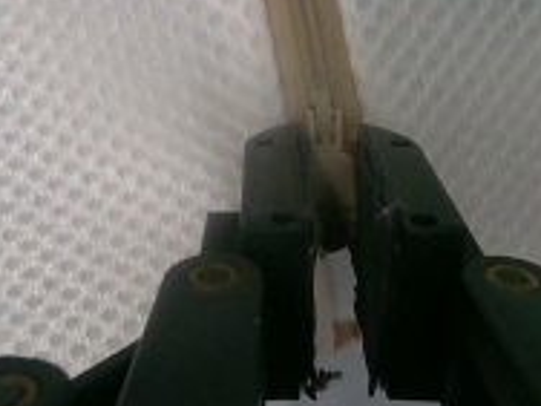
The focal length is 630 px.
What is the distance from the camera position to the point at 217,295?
2.74 inches

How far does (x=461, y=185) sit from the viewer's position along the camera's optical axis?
12.7 centimetres

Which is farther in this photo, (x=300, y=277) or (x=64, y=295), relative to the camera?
(x=64, y=295)

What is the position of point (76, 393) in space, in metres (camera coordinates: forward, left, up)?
(0.063, 0.019, -0.019)

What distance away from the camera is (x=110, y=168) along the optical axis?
127 mm

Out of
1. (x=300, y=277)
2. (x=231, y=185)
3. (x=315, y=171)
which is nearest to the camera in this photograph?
(x=300, y=277)

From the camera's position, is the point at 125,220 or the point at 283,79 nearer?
the point at 283,79

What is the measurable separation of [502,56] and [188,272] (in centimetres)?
8.3

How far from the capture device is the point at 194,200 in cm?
12.7

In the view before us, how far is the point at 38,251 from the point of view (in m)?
0.129

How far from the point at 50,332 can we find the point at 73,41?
6.0 cm

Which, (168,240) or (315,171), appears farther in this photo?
(168,240)

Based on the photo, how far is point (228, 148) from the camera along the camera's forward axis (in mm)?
120

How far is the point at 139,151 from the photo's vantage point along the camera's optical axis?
12.7 cm

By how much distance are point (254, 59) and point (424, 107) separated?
0.120 feet

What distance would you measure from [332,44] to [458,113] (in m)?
0.034

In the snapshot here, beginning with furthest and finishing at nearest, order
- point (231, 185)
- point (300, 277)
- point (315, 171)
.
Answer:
point (231, 185) → point (315, 171) → point (300, 277)

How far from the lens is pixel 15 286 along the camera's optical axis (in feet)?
0.425

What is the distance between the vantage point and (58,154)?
126 mm

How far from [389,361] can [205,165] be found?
0.200ft

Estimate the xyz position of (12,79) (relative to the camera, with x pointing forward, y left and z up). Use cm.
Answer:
(12.4, 5.2, 2.5)

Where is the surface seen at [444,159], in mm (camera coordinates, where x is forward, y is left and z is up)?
(126, -35, 9)

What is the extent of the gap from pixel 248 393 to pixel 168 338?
0.43 inches
